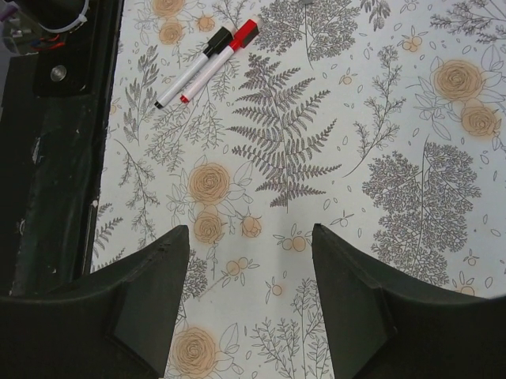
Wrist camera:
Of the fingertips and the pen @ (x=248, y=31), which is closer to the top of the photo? the pen @ (x=248, y=31)
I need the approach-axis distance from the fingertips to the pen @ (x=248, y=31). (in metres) ~0.231 m
